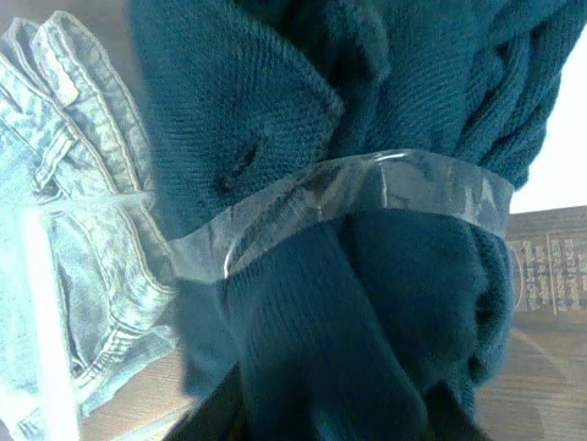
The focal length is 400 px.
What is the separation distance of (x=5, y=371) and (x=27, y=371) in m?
0.023

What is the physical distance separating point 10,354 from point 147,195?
158mm

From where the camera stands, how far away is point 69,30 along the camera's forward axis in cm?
24.2

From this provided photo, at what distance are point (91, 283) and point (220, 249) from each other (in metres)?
0.164

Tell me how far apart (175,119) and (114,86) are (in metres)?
0.150

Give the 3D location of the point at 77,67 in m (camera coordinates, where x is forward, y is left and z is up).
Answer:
(0.240, 0.128, 0.091)

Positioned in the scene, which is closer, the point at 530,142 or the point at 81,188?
the point at 530,142

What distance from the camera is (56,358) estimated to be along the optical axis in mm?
245

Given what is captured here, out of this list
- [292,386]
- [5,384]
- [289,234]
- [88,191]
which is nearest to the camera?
[292,386]

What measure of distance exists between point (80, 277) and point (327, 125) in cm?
20.5

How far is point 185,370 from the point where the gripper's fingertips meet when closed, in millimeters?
175

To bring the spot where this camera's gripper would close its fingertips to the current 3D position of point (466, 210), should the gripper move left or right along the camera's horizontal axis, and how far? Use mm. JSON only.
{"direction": "right", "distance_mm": 48}

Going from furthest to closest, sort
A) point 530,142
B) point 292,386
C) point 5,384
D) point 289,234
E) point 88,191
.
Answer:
point 5,384
point 88,191
point 530,142
point 289,234
point 292,386

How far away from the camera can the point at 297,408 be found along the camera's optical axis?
2.77 inches

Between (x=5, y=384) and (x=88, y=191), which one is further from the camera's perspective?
(x=5, y=384)

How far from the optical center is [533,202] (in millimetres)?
138

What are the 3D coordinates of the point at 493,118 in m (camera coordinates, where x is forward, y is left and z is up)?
(0.121, -0.063, 0.032)

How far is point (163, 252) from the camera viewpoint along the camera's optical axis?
0.207m

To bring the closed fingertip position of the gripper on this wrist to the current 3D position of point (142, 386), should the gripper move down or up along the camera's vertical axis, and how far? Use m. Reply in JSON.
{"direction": "down", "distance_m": 0.076}

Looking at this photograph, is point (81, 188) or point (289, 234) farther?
point (81, 188)

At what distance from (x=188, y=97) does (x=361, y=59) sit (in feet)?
0.168

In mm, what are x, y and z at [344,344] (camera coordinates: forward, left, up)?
(75, -10, -23)

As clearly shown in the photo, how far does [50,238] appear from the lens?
260mm

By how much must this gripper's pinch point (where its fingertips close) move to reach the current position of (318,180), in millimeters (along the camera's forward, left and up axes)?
(14, -2, 45)

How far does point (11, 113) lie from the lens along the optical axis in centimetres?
25.1

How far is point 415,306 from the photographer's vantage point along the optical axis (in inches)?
3.90

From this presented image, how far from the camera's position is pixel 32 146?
25.6 centimetres
